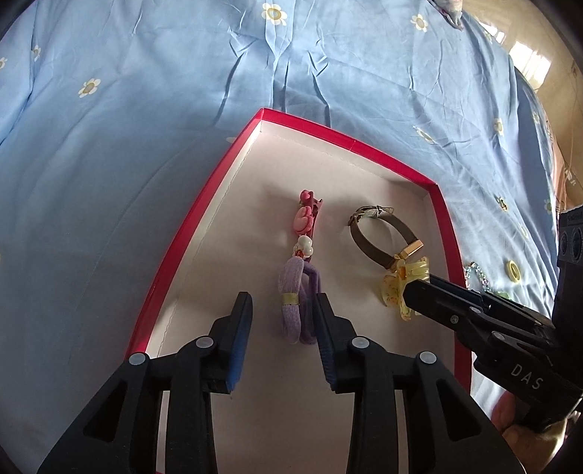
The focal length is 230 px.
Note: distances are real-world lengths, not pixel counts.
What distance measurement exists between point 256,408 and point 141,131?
0.880ft

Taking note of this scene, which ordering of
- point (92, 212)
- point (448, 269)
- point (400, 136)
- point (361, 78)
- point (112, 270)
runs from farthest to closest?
1. point (361, 78)
2. point (400, 136)
3. point (448, 269)
4. point (92, 212)
5. point (112, 270)

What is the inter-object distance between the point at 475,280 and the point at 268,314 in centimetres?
23.0

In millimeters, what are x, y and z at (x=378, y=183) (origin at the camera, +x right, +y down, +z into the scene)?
(89, -55, 219)

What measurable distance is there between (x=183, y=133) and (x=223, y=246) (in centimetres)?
14.5

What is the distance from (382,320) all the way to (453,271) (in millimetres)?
89

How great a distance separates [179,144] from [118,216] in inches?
3.61

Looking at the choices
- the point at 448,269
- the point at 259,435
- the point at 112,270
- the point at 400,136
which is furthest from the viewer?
the point at 400,136

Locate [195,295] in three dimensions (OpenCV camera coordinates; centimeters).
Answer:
(-5.4, 3.3, 12.0)

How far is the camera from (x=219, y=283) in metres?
0.128

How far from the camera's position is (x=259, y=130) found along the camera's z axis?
205 millimetres

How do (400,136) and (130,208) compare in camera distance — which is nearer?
(130,208)

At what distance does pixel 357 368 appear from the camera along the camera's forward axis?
0.068 meters

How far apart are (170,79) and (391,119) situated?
0.347 meters

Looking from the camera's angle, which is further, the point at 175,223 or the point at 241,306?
the point at 175,223

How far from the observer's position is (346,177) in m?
0.208

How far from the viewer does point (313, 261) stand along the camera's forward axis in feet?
0.504

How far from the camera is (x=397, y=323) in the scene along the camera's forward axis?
0.478 feet

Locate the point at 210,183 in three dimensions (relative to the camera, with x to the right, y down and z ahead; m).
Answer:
(-0.049, -0.033, 0.131)

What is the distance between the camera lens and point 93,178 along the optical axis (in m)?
0.148

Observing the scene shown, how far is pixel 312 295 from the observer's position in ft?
0.418

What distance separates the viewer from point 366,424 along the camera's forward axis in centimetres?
4.2

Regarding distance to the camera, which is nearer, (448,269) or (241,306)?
(241,306)
